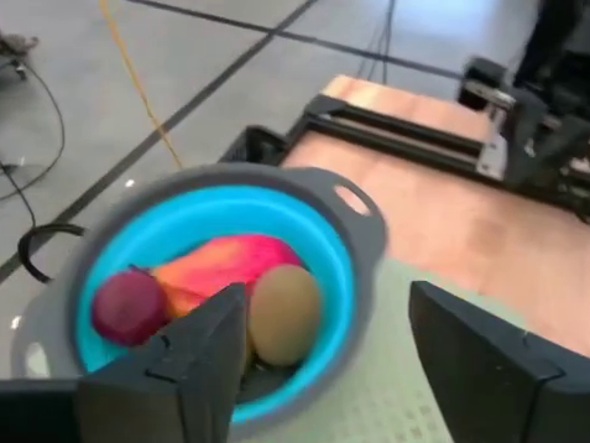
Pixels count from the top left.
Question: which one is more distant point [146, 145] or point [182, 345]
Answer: point [146, 145]

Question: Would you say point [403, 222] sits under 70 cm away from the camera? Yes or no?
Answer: yes

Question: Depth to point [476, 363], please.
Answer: 7.4 cm

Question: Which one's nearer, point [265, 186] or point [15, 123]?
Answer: point [265, 186]

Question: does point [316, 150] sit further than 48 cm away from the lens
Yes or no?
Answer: yes

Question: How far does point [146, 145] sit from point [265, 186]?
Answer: 188.8 cm

